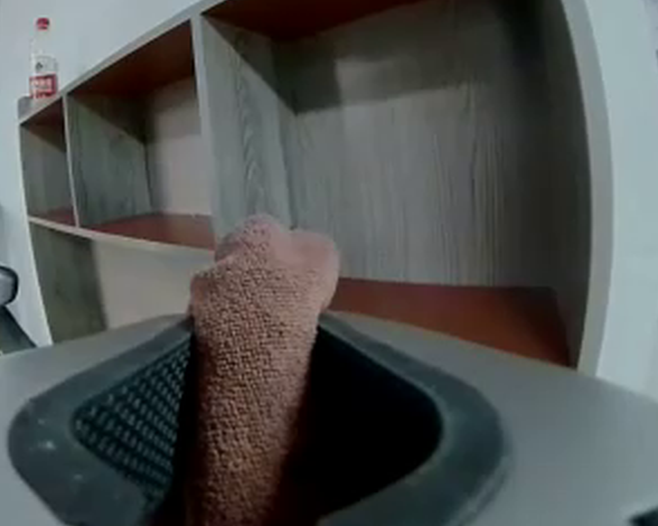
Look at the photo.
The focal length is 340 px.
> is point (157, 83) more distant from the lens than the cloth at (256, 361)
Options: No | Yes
Yes
